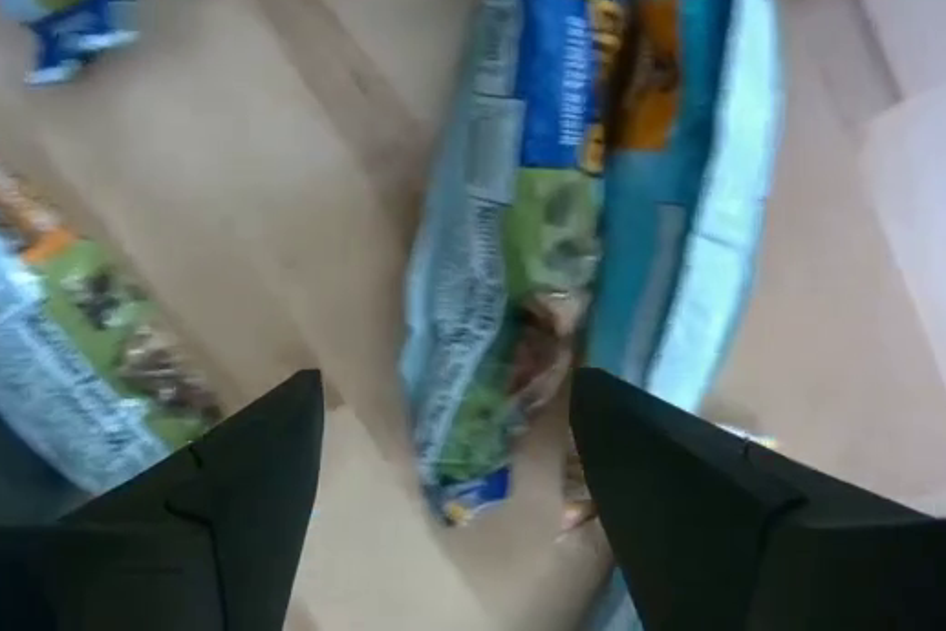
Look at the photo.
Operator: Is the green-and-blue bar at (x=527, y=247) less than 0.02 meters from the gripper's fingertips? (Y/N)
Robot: N
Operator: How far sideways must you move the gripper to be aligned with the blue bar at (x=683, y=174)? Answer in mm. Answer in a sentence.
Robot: Measured left/right from the fingertips, the blue bar at (x=683, y=174) sits 40 millimeters to the right.
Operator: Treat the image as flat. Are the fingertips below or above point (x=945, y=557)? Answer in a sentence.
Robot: The fingertips appear above point (x=945, y=557) in the image.
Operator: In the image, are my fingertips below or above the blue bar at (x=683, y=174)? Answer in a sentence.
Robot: In the image, the fingertips are below the blue bar at (x=683, y=174).
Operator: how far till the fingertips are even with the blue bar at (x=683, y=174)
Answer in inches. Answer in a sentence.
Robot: Looking down the gripper's axis, the fingertips are behind the blue bar at (x=683, y=174) by 0.5 inches.
